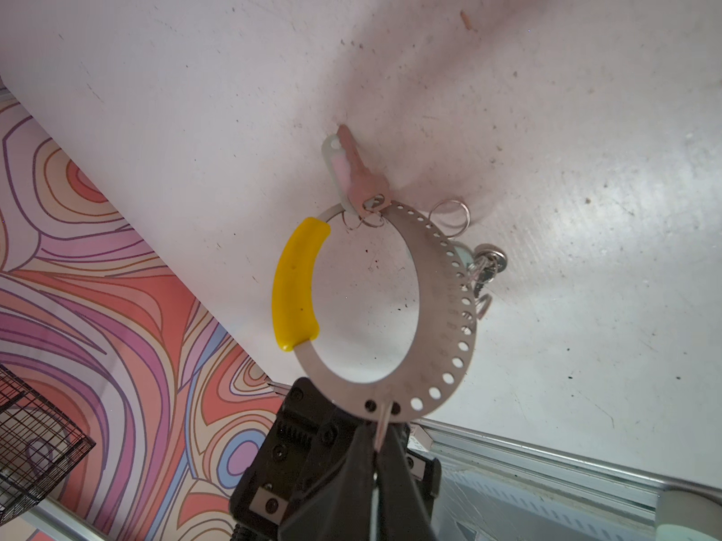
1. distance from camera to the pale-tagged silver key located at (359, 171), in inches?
7.7 in.
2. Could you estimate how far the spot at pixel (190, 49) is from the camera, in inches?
Approximately 8.8 in.
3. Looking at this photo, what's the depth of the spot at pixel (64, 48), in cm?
Close to 33.3 cm.
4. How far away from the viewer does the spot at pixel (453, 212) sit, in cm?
I'd estimate 17.6 cm.
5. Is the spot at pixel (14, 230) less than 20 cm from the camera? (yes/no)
no
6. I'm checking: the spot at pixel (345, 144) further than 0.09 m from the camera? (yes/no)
yes
